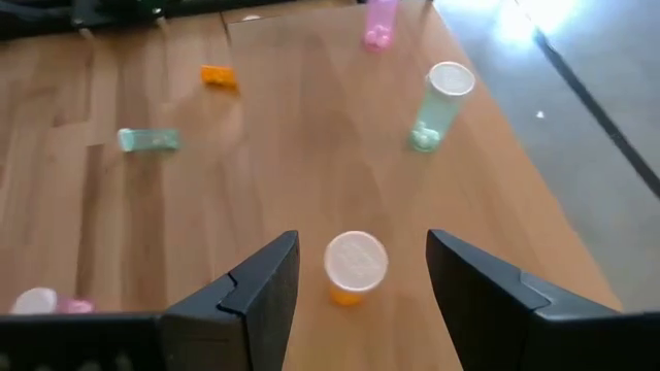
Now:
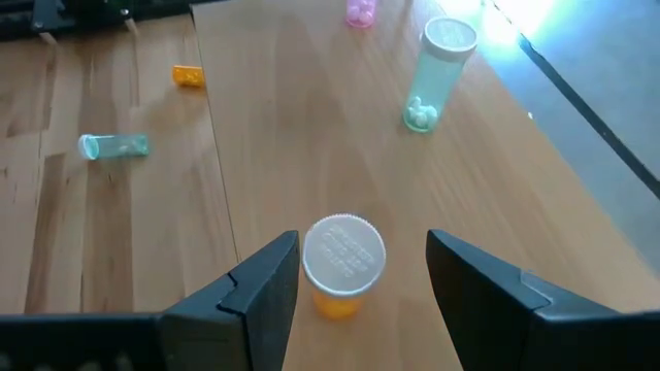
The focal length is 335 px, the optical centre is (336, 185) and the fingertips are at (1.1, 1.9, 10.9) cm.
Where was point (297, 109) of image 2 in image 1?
[318, 125]
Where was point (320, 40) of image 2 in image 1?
[339, 61]
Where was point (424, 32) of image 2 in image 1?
[429, 76]
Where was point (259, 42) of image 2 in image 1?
[287, 62]
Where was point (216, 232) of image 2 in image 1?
[239, 223]
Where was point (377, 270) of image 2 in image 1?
[381, 275]
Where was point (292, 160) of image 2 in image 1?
[312, 171]
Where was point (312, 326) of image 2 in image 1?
[327, 312]
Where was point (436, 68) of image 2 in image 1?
[438, 106]
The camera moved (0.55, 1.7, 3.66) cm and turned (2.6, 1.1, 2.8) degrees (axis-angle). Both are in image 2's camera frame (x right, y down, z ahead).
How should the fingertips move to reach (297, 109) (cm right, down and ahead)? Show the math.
Same point in image 1: (318, 125)
Lens distortion: small
With the camera's turn undone = (318, 125) rotated by (-2.6, -1.1, -2.8) degrees = (309, 142)
Shift in y = 142 - 109 = 33 px
Pixels from centre = 142 - 185 = -43 px
Depth = (focal length * move down - pixels from centre * move ahead) / shift = (335 * 1.7 - (-43) * 3.66) / 33 = (569.5 - (-157.38)) / 33 = 726.88 / 33 = 22.0 cm
Right of the camera = (x - centre x) * depth / focal length = (297 - 336) * 22.0 / 335 = -2.6 cm
Down from the camera = (y - centre y) * depth / focal length = (109 - 185) * 22.0 / 335 = -5.0 cm
From the fingertips = (right, down, depth) - fingertips = (-2.6, -5.0, 22.0) - (1.1, 1.9, 10.9) = (-3.7, -6.9, 11.1) cm
Between the fingers? no
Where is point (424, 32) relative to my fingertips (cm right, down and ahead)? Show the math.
Same point in image 1: (429, 76)
Lens distortion: small
With the camera's turn undone = (429, 76) rotated by (-2.6, -1.1, -2.8) degrees = (416, 89)
Shift in y = 89 - 32 = 57 px
Pixels from centre = 89 - 185 = -96 px
Depth = (focal length * move down - pixels from centre * move ahead) / shift = (335 * 1.7 - (-96) * 3.66) / 57 = (569.5 - (-351.36)) / 57 = 920.86 / 57 = 16.2 cm
Right of the camera = (x - centre x) * depth / focal length = (424 - 336) * 16.2 / 335 = 4.3 cm
Down from the camera = (y - centre y) * depth / focal length = (32 - 185) * 16.2 / 335 = -7.4 cm
From the fingertips = (right, down, depth) - fingertips = (4.3, -7.4, 16.2) - (1.1, 1.9, 10.9) = (3.2, -9.3, 5.3) cm
Between the fingers? no
